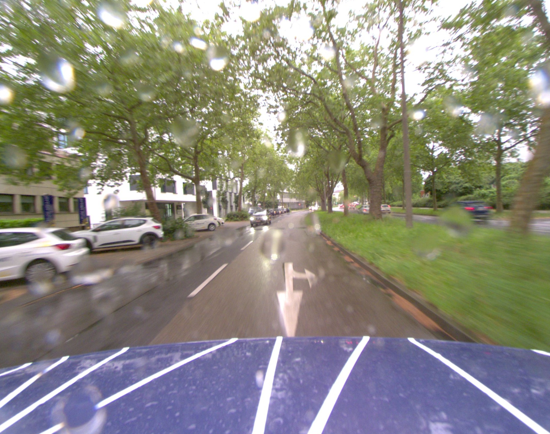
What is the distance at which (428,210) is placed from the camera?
31.1m

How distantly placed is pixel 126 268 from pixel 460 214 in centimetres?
2279

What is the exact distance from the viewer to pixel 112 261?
1027 cm

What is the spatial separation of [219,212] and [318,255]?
5253 centimetres

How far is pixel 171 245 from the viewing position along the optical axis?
14.0 m

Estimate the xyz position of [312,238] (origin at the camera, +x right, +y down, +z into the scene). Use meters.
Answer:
(1.98, 1.10, 13.34)

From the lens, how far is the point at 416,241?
8.17 m

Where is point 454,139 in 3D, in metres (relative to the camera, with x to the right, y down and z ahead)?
(14.99, -6.48, 20.87)

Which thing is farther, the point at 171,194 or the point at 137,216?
the point at 171,194

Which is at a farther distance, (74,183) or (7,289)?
(74,183)

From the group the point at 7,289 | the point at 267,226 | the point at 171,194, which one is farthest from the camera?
the point at 171,194

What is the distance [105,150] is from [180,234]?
774 centimetres

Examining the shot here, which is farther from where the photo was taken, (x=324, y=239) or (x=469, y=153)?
(x=469, y=153)

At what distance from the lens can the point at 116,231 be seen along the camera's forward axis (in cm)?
1266

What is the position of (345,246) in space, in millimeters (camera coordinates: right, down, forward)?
(2405, 1007, 8634)

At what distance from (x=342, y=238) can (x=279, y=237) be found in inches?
202

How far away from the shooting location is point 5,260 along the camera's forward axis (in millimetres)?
6354

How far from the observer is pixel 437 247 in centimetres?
693

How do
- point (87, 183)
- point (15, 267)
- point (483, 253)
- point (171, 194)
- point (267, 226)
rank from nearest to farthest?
point (483, 253) < point (15, 267) < point (87, 183) < point (267, 226) < point (171, 194)

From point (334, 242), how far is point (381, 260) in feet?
16.3

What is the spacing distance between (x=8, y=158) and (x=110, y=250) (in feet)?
18.8

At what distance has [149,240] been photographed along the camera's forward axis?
12.1m

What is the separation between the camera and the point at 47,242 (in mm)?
6813
